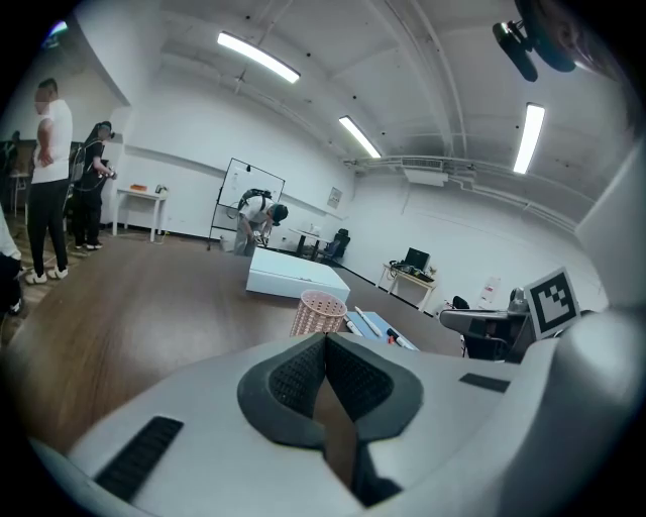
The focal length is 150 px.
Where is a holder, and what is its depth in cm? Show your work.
Pixel: (318, 313)
Edges: (297, 310), (341, 323)
Apparent size = sqrt((341 - 297)^2 + (323 - 310)^2) = 46 px
Actual size: about 7.4 cm
Depth = focal length * actual size / apparent size = 150 * 7.4 / 46 = 24.1 cm
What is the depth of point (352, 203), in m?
4.70
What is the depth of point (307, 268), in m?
0.55
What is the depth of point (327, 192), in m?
4.06
